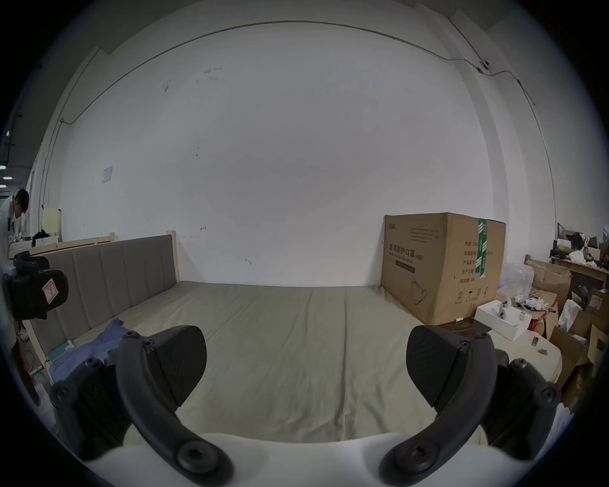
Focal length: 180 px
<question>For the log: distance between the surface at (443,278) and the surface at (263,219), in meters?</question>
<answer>about 1.039 meters</answer>
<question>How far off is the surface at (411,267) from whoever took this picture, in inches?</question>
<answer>about 32.4 inches</answer>
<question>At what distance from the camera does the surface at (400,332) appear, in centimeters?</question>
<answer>about 59.7 centimeters</answer>
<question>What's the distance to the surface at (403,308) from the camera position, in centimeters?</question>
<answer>about 80.6 centimeters</answer>
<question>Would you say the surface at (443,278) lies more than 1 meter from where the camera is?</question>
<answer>no</answer>
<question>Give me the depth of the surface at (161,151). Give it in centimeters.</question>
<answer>about 103.6 centimeters</answer>
